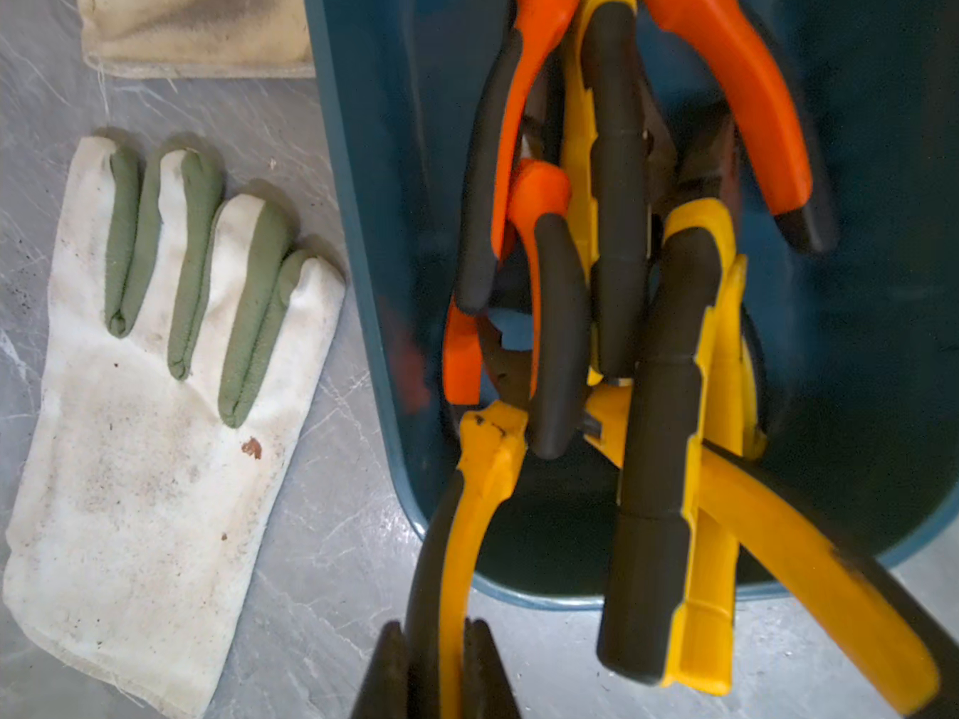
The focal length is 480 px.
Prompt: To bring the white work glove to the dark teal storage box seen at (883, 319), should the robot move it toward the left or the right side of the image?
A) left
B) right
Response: B

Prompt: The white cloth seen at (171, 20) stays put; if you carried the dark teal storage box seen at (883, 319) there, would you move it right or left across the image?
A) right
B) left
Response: B

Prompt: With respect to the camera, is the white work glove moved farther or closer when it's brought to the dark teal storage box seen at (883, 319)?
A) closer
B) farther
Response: A

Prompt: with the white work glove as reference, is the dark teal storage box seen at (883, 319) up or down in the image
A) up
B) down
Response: A

